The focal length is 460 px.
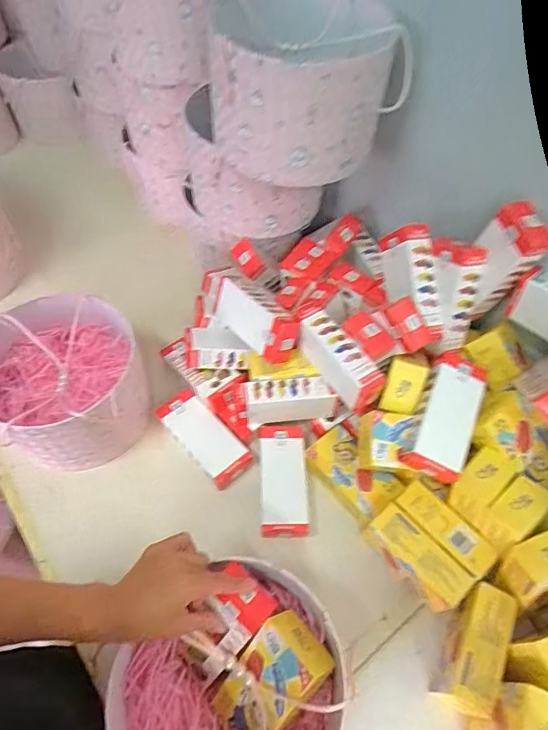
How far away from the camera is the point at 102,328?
0.73 m

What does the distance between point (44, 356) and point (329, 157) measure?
493 millimetres

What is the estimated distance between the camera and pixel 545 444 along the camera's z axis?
0.58 meters

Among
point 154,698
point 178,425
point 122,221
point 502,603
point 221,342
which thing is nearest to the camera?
point 154,698

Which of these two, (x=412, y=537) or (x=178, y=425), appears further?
(x=178, y=425)

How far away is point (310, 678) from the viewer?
1.397 ft

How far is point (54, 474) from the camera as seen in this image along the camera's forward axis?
2.239 feet

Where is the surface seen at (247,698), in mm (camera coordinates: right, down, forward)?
(-28, 343, 455)

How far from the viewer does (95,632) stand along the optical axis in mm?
397

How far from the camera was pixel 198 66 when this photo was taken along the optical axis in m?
0.76

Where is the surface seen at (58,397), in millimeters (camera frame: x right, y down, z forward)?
(-305, 47, 645)

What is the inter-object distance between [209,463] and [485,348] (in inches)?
16.55

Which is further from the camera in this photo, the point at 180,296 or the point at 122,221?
the point at 122,221

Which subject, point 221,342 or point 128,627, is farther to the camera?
point 221,342

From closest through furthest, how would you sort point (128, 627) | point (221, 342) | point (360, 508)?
point (128, 627), point (360, 508), point (221, 342)

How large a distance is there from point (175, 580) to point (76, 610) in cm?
8.7

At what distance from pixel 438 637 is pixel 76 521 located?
1.698 ft

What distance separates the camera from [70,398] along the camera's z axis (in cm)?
64.7

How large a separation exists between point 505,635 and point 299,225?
0.66m

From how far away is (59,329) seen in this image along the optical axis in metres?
0.73

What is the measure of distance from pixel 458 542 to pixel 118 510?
468 mm

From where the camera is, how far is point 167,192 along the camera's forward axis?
97.6cm

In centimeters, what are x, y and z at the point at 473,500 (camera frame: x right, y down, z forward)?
(24.6, 16.7, 55.9)
